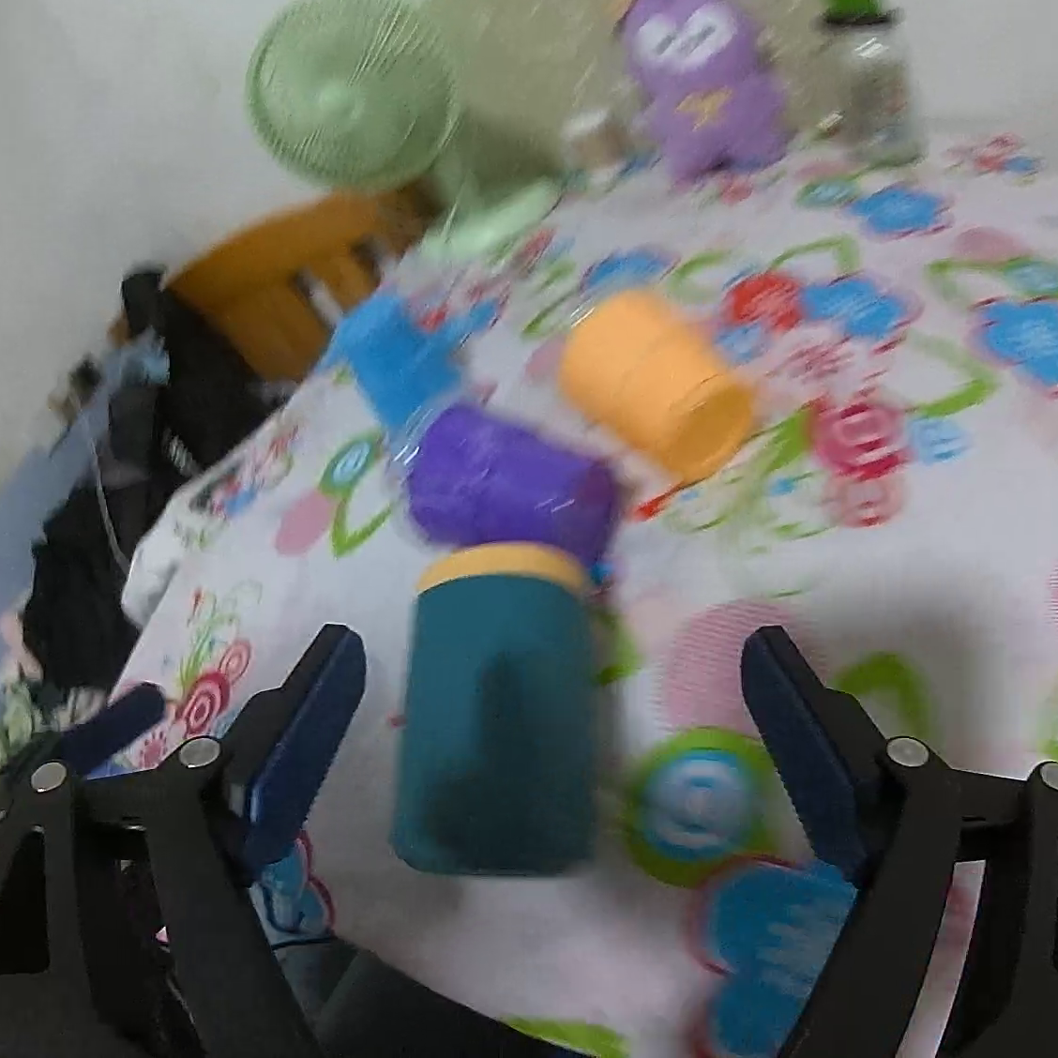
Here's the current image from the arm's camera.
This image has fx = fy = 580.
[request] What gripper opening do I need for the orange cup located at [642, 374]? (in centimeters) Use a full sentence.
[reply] Side to side, the width of the orange cup located at [642, 374] is about 5.6 cm.
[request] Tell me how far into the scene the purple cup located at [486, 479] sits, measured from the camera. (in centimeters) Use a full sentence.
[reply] Seen from the camera, the purple cup located at [486, 479] lies at a depth of 22.4 cm.
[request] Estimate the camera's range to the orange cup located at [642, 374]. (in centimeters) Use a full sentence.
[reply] From the lens, the orange cup located at [642, 374] is about 23.3 cm away.
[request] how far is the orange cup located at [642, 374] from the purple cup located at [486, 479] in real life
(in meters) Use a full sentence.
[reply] The distance separating the purple cup located at [486, 479] and the orange cup located at [642, 374] is roughly 0.076 m.
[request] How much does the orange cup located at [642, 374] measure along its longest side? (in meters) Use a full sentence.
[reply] From one end to the other, the orange cup located at [642, 374] is roughly 0.090 m.
